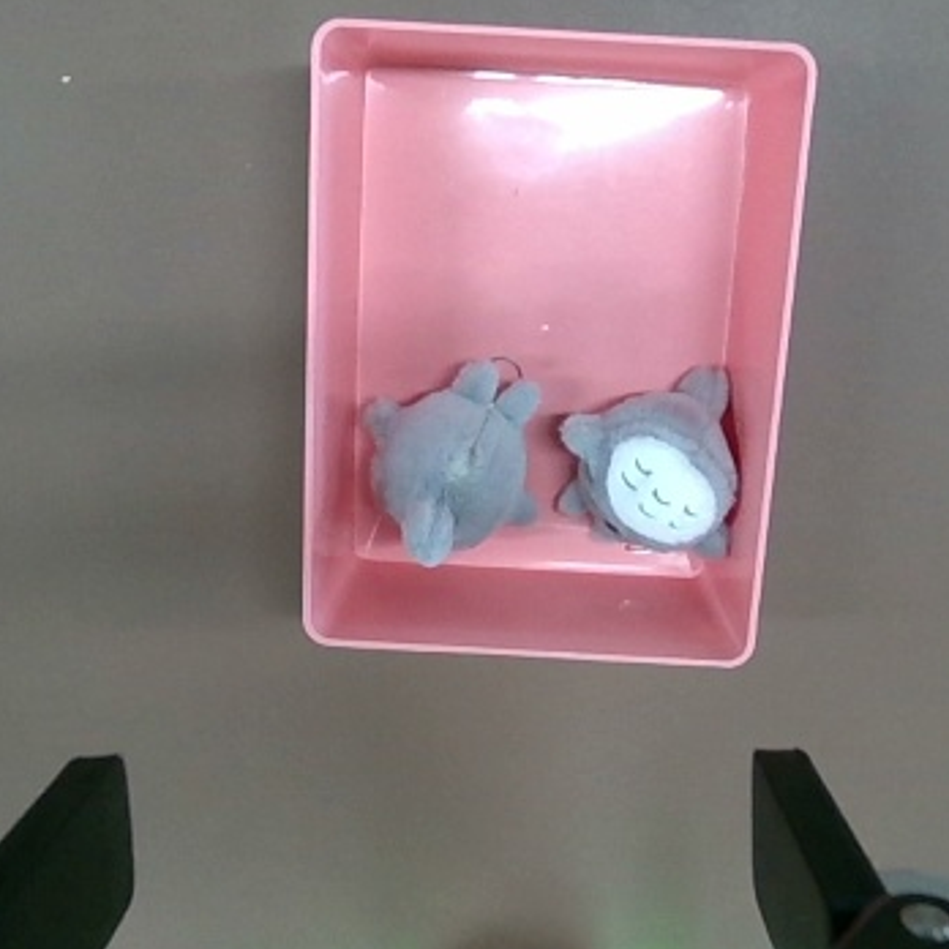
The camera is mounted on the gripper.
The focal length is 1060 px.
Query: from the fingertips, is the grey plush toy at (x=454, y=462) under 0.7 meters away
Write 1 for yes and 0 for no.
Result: 1
